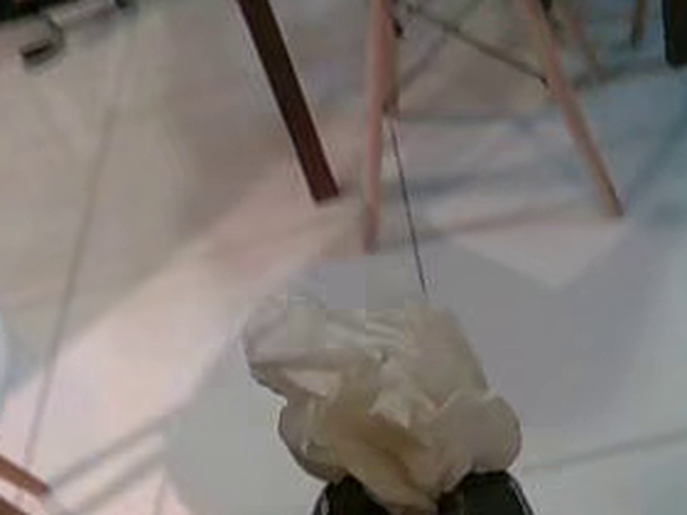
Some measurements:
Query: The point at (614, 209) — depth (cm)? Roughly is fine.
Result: 128 cm from the camera.
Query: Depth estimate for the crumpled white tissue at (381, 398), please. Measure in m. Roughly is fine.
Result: Roughly 0.09 m.
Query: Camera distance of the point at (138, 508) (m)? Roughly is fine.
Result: The camera is 1.11 m from the point at (138, 508).
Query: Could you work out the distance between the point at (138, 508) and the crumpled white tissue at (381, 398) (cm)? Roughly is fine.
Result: That's roughly 108 cm.
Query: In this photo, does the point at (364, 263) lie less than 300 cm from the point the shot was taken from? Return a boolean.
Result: True
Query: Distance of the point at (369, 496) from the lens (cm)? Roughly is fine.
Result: I'd estimate 9 cm.
